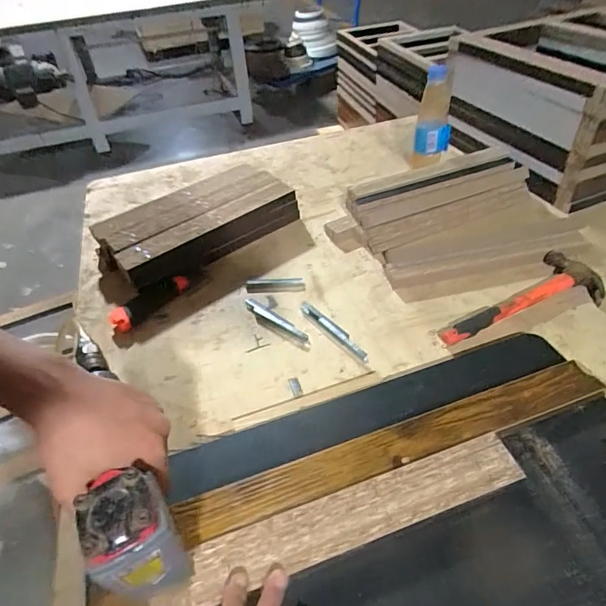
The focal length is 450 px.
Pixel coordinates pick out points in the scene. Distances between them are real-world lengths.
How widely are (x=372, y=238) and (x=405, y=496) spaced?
0.431 meters

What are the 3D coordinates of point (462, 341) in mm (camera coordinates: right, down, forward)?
(205, 49, 578)

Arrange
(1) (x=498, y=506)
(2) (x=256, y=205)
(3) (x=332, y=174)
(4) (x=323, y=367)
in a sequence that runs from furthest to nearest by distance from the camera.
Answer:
(3) (x=332, y=174)
(2) (x=256, y=205)
(4) (x=323, y=367)
(1) (x=498, y=506)

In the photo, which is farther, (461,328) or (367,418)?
(461,328)

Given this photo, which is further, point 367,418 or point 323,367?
point 323,367

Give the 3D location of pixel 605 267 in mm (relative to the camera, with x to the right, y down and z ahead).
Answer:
(461, -54, 683)

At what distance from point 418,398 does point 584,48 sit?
3.134 ft

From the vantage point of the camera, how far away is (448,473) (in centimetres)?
42.4

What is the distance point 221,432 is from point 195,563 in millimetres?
149

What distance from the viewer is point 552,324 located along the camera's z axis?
23.62 inches

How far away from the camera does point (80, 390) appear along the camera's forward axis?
307 millimetres

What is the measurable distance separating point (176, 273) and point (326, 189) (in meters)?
0.370

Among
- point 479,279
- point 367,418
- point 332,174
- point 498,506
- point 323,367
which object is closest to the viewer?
point 498,506

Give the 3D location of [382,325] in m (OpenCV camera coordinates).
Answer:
(0.109, 0.031, 0.618)

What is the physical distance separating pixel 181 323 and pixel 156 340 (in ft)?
0.137

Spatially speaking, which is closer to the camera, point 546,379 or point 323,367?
point 546,379

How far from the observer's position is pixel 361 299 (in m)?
0.661

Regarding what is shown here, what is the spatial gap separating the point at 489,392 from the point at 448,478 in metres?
0.118

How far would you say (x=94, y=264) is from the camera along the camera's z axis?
2.465 feet

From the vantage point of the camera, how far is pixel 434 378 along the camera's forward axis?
530 millimetres

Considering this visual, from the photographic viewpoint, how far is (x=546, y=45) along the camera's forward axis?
3.302ft

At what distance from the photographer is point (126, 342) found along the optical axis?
619mm

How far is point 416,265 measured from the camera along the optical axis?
2.228 ft
